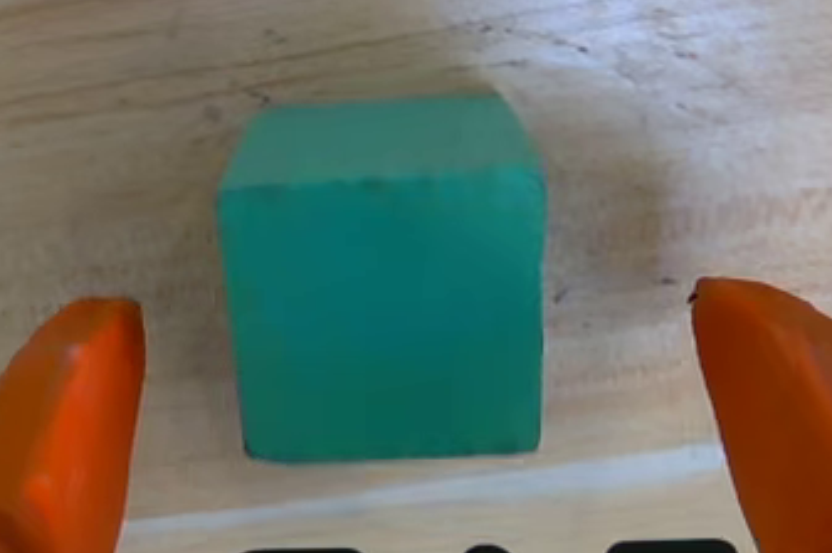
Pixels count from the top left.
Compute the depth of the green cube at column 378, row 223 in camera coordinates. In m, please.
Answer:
Maybe 0.119 metres.
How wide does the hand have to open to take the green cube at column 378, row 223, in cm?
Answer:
3.9 centimetres, roughly.
